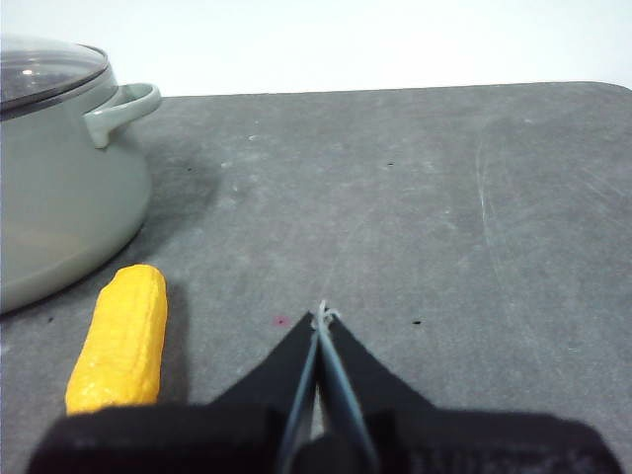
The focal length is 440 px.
**Would moving the yellow corn left or right bring it to the horizontal centre of the image?**
right

**right or left: to end up in the horizontal centre of the frame, which way does the pot located at (75, 173) move?**
right

**If the robot picked up the pot located at (75, 173) and carried it over to the yellow corn, would it move up or down in the image?**
down

